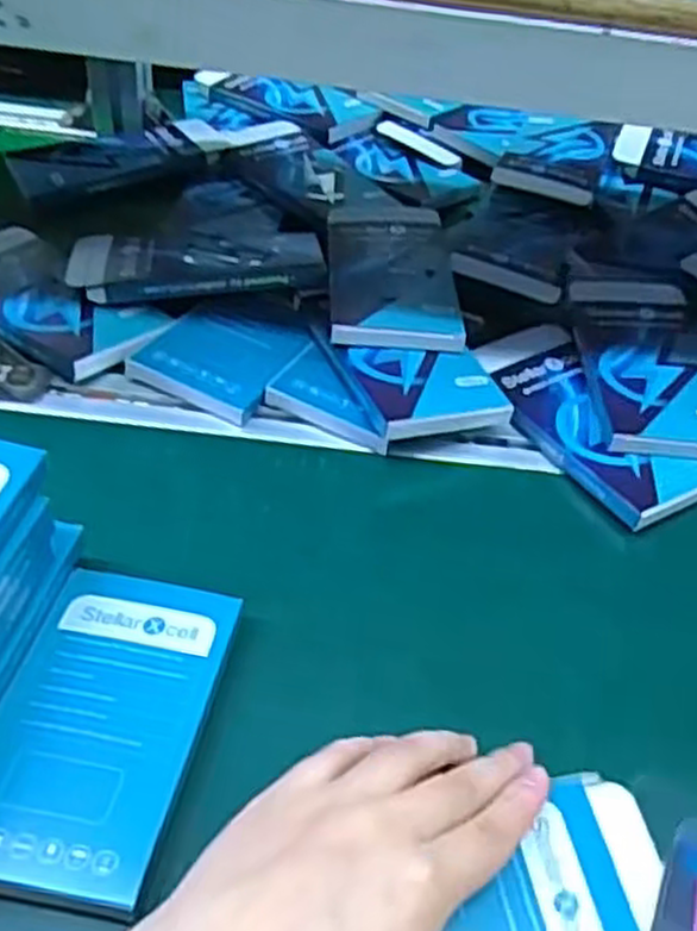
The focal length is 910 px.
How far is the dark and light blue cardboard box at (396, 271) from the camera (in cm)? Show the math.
Endpoints: (384, 208), (384, 347)
True size ≈ 8.9 cm
Size in the image = 347 - 208 = 139 px
Depth = focal length × true size / size in the image = 910 × 8.9 / 139 = 58.3 cm
